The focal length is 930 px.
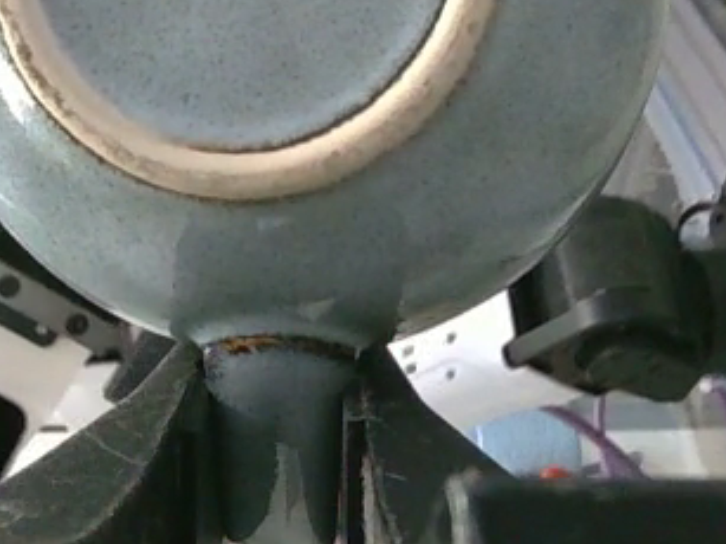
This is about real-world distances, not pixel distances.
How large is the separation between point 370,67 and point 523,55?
1.7cm

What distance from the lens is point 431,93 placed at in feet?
0.318

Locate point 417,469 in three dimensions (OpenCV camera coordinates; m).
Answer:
(0.005, 0.018, 0.086)

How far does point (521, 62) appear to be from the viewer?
0.100 metres

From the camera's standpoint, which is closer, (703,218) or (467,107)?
(467,107)

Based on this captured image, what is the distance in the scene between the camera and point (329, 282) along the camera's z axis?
10.8 centimetres

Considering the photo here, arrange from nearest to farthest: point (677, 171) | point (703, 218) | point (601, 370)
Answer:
point (601, 370) < point (703, 218) < point (677, 171)

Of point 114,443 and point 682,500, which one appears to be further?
point 114,443

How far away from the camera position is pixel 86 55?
0.317ft

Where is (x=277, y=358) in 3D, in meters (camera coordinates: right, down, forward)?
(-0.011, 0.011, 0.115)

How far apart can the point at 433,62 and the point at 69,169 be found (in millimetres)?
42

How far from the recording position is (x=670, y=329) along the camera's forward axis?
403 mm

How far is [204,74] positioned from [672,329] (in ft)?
1.125

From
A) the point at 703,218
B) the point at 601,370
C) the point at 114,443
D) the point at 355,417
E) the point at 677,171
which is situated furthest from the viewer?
the point at 677,171

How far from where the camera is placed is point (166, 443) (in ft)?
0.302

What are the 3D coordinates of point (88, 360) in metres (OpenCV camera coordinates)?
(-0.080, 0.026, 0.270)

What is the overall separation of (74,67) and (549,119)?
52 millimetres

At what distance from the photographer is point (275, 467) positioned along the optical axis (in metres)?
0.121

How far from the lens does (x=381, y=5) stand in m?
0.095

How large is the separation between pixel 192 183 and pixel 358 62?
22 mm

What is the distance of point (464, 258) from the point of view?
0.111 metres

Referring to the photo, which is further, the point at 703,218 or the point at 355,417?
the point at 703,218

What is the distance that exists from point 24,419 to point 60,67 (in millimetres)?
185
